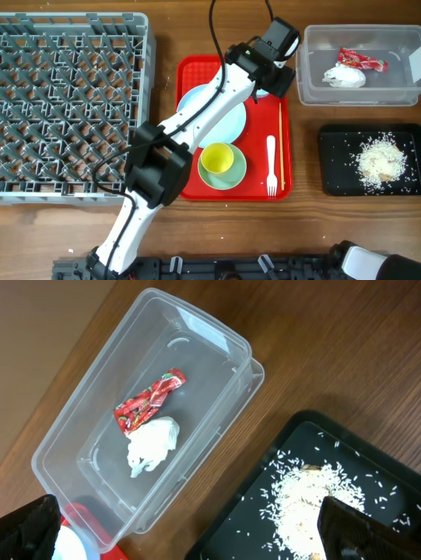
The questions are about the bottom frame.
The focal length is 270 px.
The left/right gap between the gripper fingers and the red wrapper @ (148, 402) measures 67 millimeters left.
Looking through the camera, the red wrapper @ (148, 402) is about 431 millimeters away.
